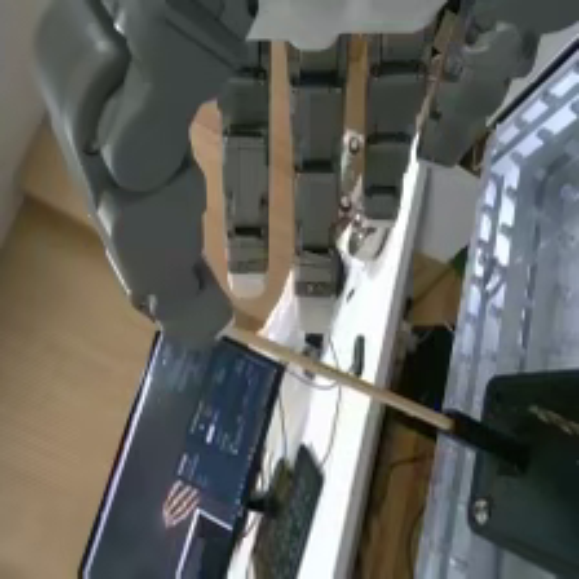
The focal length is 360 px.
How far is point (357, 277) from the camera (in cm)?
82.0
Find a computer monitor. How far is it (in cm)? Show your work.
Pixel: (184, 471)
Endpoints: (122, 447), (252, 490)
Apparent size = √((252 - 122)² + (490 - 447)²) = 137 px
Actual size ≈ 32.7 cm
Depth = focal length · actual size / apparent size = 360 · 32.7 / 137 = 85.9 cm
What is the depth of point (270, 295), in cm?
263.9
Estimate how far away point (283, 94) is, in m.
3.035
